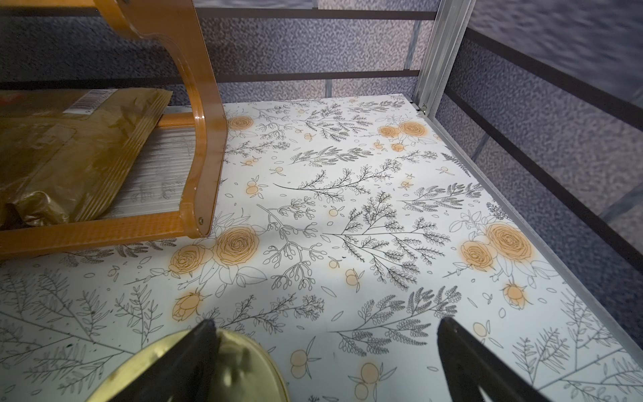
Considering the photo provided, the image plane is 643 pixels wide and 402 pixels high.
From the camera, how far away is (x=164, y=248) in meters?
0.200

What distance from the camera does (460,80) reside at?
1.290 ft

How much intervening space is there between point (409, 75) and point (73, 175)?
51.2 centimetres

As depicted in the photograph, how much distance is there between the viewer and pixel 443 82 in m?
0.426

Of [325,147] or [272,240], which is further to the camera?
[325,147]

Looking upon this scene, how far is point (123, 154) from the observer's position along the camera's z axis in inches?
9.19

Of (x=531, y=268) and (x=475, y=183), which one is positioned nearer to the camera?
(x=531, y=268)

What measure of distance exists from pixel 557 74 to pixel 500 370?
33.2cm

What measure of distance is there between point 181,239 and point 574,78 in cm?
42.7

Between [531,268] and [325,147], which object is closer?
[531,268]

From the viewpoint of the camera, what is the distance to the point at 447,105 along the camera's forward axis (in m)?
0.428

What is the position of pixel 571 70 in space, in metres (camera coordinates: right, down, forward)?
(0.263, -0.132, 0.238)

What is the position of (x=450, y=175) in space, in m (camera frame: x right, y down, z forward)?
(0.159, -0.033, 0.283)

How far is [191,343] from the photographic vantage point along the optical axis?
3.22 inches

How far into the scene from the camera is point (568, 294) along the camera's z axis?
18.9 cm

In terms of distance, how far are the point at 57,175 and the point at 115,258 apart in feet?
0.269

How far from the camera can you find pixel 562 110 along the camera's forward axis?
251 mm
